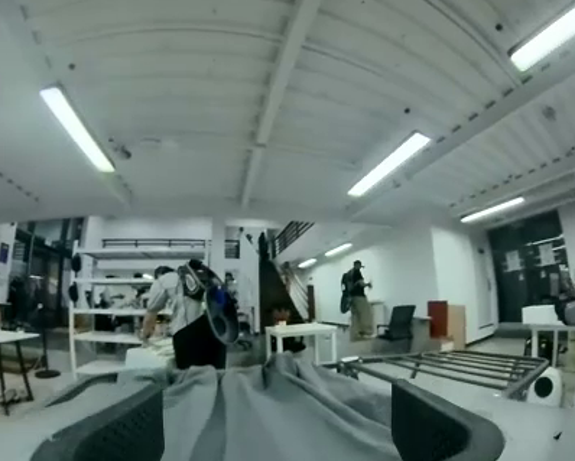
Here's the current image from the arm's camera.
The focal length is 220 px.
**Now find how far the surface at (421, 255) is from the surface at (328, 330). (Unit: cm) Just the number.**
254.4

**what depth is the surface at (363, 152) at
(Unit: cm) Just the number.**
269.8

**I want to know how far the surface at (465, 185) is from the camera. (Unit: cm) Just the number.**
317.7

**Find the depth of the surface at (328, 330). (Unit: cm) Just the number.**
256.7

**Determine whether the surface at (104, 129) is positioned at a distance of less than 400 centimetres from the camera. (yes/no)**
Yes

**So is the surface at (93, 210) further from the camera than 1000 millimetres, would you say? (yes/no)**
Yes

